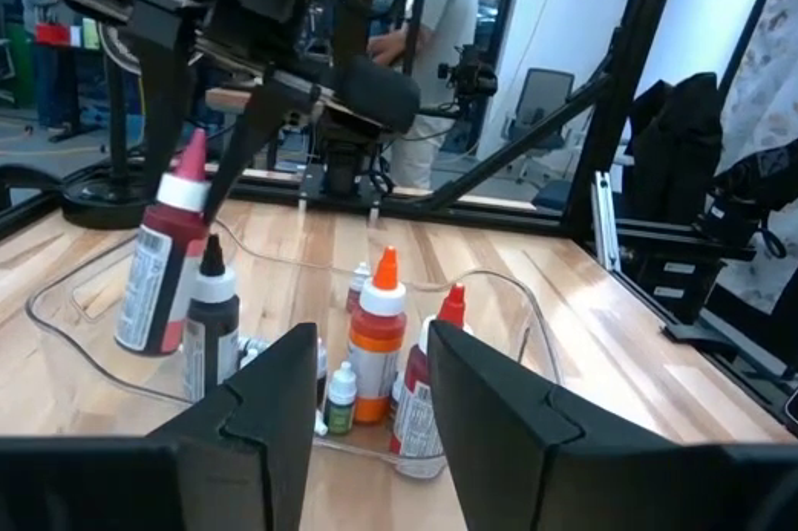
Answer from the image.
> nearest to the jaws — the bottle @ (377, 331) or the red cap @ (452, 308)?
red cap
